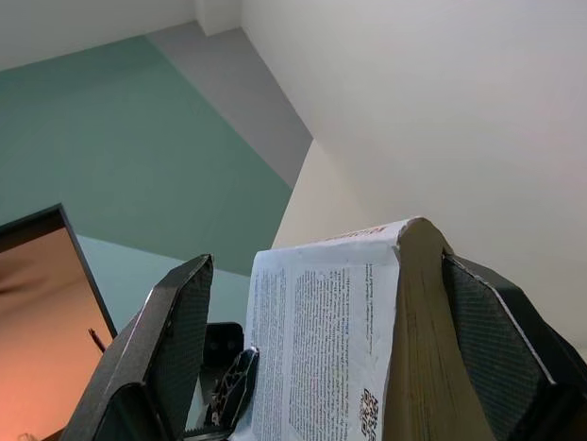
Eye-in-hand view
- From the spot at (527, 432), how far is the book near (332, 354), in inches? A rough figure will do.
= 3
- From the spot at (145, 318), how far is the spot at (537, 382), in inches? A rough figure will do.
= 3
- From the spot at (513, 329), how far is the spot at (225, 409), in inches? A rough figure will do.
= 8
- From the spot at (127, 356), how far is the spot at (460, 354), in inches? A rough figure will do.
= 3
